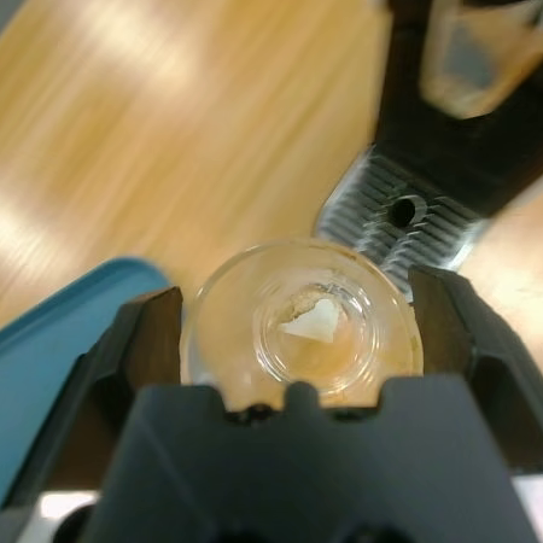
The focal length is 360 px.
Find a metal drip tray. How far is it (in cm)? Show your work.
Position in the image: (384, 212)
Edge pixels: (338, 185), (457, 266)
Size in the image = sqrt((457 - 338)^2 + (266 - 185)^2) = 144 px
Real size ≈ 8.3 cm
Depth = focal length * real size / size in the image = 360 * 8.3 / 144 = 20.8 cm
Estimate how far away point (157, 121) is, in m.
0.262
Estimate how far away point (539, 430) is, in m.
0.062
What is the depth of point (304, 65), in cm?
25.0
